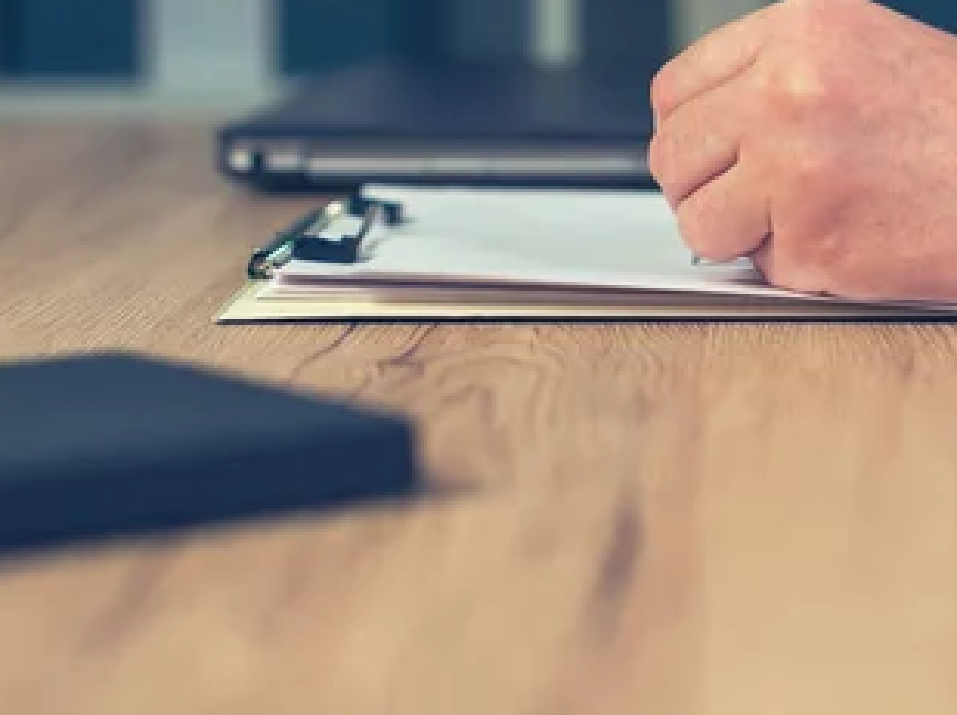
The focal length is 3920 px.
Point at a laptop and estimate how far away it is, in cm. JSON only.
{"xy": [447, 128], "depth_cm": 140.1}
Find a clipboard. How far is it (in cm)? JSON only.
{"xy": [528, 267], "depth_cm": 116.2}
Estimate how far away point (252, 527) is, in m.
0.923
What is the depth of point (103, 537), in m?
0.911
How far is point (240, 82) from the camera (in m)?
2.152
